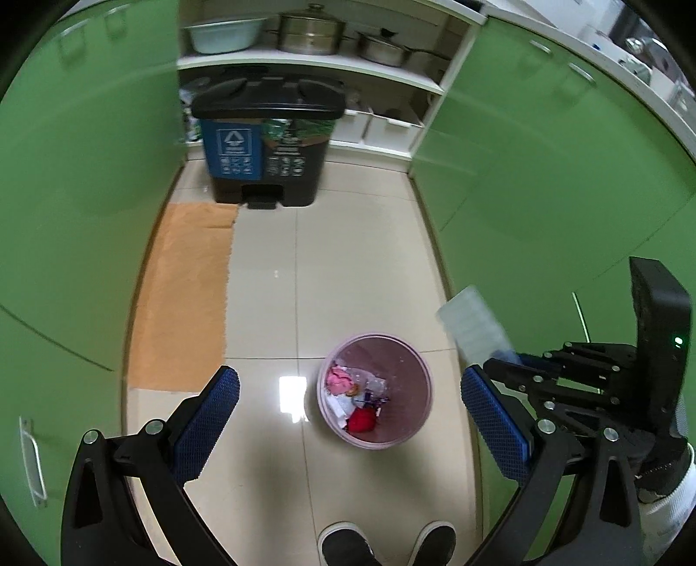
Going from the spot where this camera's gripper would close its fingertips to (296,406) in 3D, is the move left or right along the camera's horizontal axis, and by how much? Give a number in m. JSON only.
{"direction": "left", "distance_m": 0.129}

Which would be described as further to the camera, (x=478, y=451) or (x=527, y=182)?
(x=478, y=451)

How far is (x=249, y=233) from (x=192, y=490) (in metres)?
0.736

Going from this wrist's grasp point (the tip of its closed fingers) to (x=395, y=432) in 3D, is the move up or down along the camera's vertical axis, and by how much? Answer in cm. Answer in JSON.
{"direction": "down", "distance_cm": 23.4}

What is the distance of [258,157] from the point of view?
63.0 cm

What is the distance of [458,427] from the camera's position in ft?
2.104

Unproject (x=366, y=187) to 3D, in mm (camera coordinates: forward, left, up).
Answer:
(966, -59, 410)

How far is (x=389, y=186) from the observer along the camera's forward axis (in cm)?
100.1

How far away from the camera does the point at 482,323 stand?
0.620ft

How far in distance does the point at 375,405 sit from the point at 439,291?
43.1 centimetres

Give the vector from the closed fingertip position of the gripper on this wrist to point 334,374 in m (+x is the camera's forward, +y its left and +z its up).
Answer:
(0.435, 0.036, -0.138)

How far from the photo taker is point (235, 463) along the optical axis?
48.4 cm

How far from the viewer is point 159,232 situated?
68.1cm

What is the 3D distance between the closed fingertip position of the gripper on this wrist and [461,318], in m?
0.114

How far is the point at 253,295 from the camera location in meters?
0.678

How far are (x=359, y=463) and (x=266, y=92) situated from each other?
0.957 metres

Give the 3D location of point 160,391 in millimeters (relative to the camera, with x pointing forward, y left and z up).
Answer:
(505, 469, -238)

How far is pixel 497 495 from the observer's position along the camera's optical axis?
0.474m

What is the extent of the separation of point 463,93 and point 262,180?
0.700 meters

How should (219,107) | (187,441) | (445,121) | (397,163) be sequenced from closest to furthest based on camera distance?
1. (187,441)
2. (219,107)
3. (445,121)
4. (397,163)

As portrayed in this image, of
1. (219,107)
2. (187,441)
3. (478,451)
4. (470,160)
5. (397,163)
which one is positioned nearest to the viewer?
(187,441)

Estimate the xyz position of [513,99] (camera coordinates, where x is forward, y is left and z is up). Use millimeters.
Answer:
(434, -401, 482)

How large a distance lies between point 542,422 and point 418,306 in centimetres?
73.4

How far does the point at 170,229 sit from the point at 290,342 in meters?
0.542

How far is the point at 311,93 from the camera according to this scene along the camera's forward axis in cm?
55.9

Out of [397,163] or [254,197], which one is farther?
[397,163]

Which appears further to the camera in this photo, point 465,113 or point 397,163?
point 397,163
